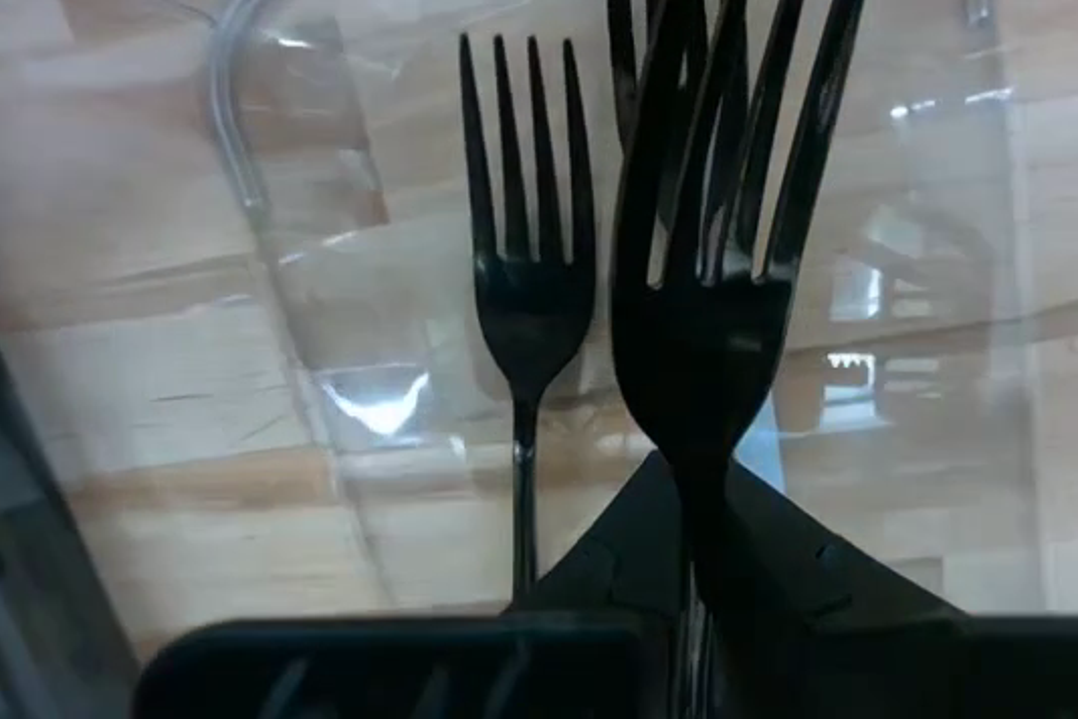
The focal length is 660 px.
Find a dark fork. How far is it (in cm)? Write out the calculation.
Position in the image: (533, 285)
Edges: (478, 317), (591, 310)
Size in pixels = √((591 - 478)² + (317 - 310)²) = 113 px
Physical size ≈ 2.2 cm
Depth = focal length × physical size / size in pixels = 660 × 2.2 / 113 = 12.8 cm
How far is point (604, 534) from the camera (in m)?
0.07
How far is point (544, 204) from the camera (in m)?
0.12
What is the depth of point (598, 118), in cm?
12.1
